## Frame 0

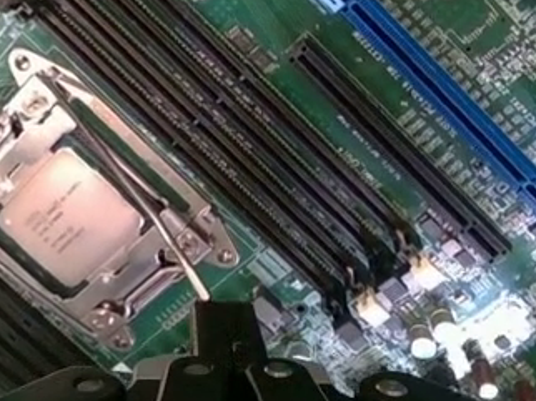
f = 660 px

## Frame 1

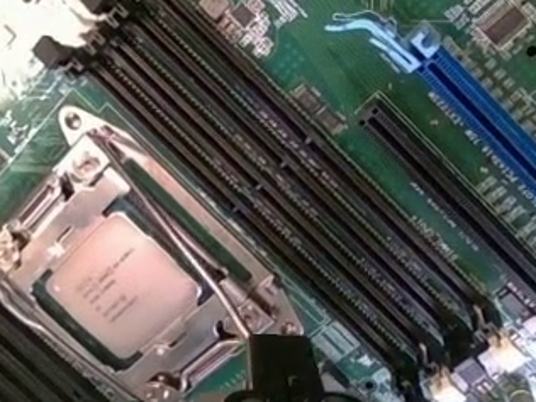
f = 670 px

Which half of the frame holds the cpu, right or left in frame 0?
left
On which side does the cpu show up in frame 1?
left
